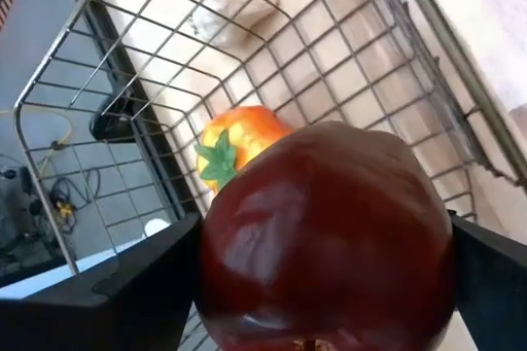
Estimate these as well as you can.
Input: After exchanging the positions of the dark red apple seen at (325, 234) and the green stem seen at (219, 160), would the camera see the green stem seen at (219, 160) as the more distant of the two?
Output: No.
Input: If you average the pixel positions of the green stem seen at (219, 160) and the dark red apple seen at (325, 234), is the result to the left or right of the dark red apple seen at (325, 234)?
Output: Left.
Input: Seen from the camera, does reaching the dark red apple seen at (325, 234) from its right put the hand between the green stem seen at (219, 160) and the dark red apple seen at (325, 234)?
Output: No.
